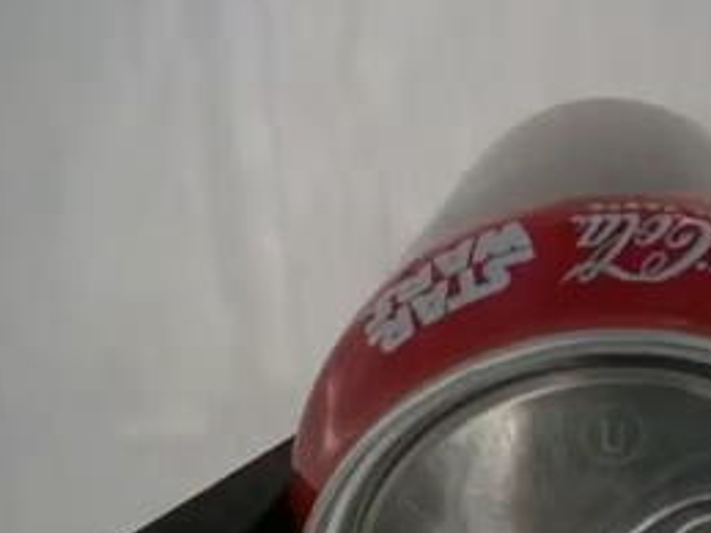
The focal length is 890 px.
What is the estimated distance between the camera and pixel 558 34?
21.9cm

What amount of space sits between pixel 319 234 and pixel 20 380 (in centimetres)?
9.2

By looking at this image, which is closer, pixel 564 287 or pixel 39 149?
pixel 564 287

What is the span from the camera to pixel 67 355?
0.818ft

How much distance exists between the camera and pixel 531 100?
0.221 metres

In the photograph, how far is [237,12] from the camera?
236 millimetres

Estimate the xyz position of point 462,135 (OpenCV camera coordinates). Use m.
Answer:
(0.028, -0.032, 0.224)

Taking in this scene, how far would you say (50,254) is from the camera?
0.249 metres

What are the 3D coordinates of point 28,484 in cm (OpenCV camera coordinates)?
(-8.8, 6.0, 25.3)

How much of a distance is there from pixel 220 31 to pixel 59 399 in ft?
0.351

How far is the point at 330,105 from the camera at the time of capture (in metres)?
0.231

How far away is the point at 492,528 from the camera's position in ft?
0.240

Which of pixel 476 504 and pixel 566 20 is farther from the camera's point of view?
pixel 566 20

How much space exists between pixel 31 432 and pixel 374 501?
7.88 inches

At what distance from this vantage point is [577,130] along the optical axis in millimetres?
192

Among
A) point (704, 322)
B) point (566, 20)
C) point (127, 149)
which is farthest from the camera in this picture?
point (127, 149)

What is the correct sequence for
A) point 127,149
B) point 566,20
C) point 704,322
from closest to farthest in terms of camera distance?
point 704,322 < point 566,20 < point 127,149

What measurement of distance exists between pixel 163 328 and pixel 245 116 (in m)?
0.060

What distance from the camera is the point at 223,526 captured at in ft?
0.264

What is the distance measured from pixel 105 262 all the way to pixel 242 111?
5.4 cm

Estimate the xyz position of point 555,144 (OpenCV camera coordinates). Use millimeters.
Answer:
(44, -26, 190)
